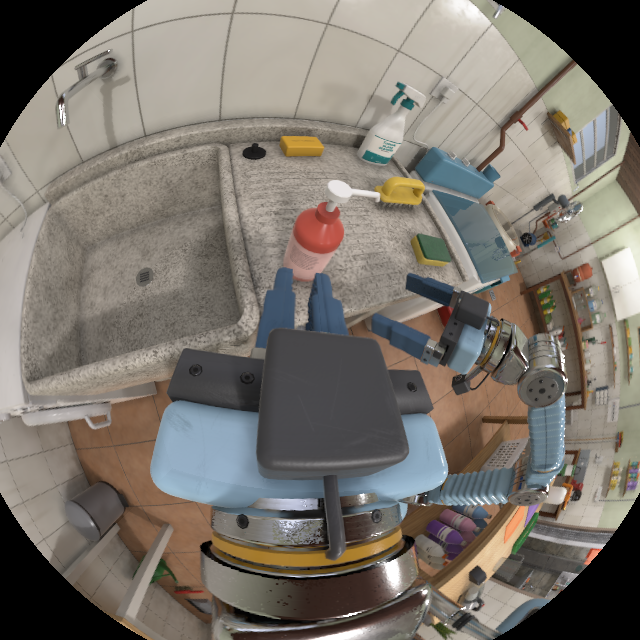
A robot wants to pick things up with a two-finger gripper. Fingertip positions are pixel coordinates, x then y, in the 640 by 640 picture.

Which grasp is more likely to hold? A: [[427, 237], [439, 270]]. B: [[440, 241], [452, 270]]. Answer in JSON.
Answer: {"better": "A", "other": "misses"}

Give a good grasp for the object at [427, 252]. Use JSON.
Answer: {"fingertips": [[412, 235], [426, 268]]}

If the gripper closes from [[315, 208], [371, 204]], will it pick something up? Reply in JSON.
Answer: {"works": true}

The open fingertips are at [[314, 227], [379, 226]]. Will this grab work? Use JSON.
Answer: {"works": false, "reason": "slips"}

